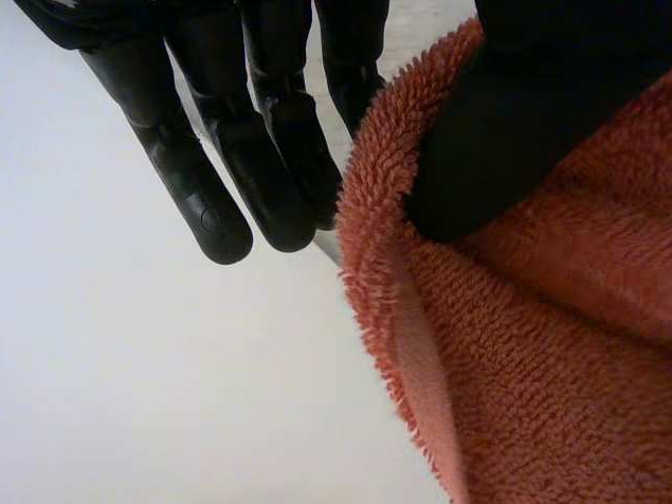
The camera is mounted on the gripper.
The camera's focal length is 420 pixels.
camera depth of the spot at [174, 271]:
23.8 in.
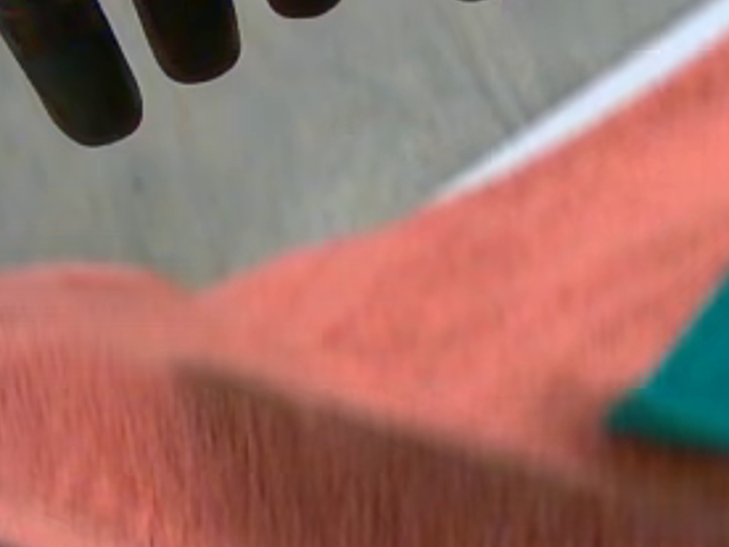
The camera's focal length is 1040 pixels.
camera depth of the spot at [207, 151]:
23.8 in.
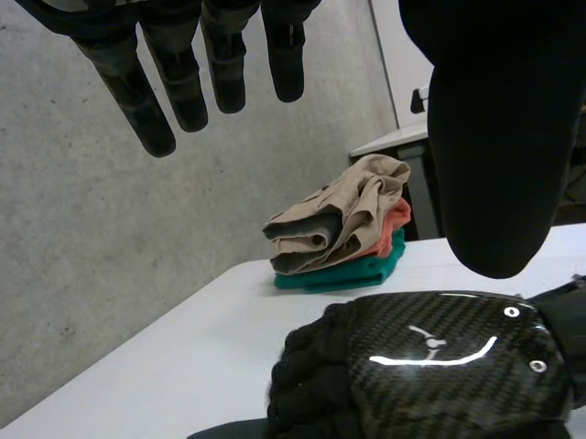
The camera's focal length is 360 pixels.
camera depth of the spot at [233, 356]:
19.5 in.
